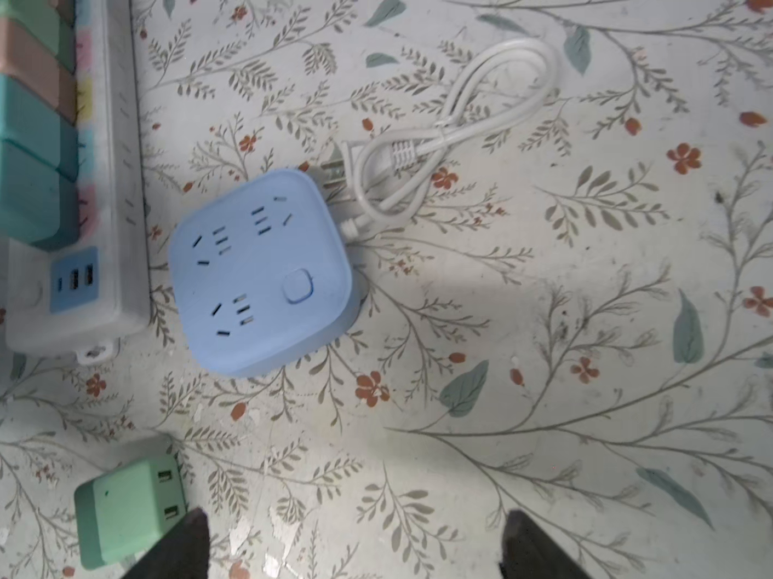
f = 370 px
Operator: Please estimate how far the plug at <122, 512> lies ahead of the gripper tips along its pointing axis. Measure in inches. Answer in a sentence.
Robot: The forward distance from the fingertips along the tool axis to the plug at <122, 512> is 2.6 in.
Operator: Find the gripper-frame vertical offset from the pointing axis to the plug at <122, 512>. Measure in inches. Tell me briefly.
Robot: Move the gripper 3.2 in down.
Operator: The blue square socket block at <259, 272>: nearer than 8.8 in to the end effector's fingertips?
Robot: yes
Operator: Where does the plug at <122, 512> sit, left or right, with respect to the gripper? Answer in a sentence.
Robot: Aligning the TCP with the plug at <122, 512> requires a shift to the left.
